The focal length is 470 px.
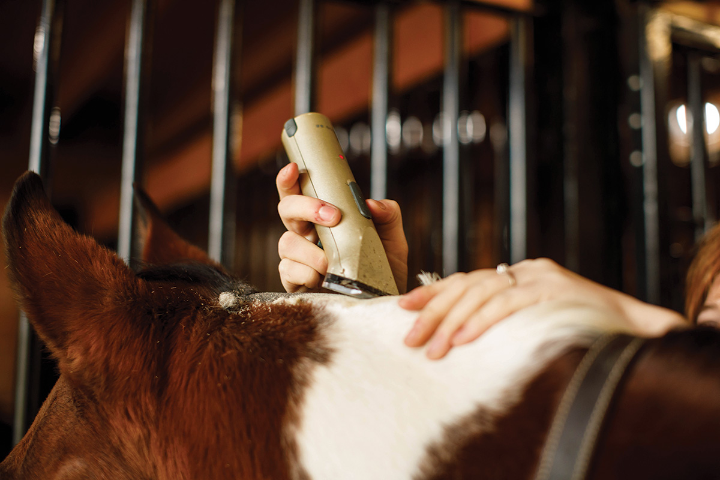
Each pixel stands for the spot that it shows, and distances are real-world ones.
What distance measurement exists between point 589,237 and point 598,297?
0.93m

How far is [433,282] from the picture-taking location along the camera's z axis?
0.36 metres

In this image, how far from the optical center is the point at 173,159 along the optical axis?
3107 mm

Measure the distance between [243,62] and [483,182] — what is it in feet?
3.86

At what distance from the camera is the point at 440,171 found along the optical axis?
6.44ft

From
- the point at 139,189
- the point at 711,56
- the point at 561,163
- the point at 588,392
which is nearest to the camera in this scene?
the point at 588,392

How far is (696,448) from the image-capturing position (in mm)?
207

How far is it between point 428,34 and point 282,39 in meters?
0.61

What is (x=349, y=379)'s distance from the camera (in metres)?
0.28

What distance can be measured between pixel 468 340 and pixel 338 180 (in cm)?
23

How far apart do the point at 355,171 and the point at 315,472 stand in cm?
214

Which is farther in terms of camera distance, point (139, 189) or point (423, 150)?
point (423, 150)

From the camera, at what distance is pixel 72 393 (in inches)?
13.1

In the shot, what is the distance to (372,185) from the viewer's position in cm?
96

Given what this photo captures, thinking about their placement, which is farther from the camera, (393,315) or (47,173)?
(47,173)

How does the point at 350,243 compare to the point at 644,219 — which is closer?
the point at 350,243

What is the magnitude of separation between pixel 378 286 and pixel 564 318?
185 mm

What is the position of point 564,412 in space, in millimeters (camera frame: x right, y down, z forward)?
(98, 83, 228)

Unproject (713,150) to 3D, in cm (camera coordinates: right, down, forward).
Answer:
(138, -35, 185)

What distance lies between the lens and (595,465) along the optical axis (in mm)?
219

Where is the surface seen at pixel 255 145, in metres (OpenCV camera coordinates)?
(-0.57, -0.52, 2.60)

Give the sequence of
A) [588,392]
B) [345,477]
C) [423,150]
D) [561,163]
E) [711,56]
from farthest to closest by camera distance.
[423,150], [711,56], [561,163], [345,477], [588,392]

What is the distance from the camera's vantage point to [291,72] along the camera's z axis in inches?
85.0
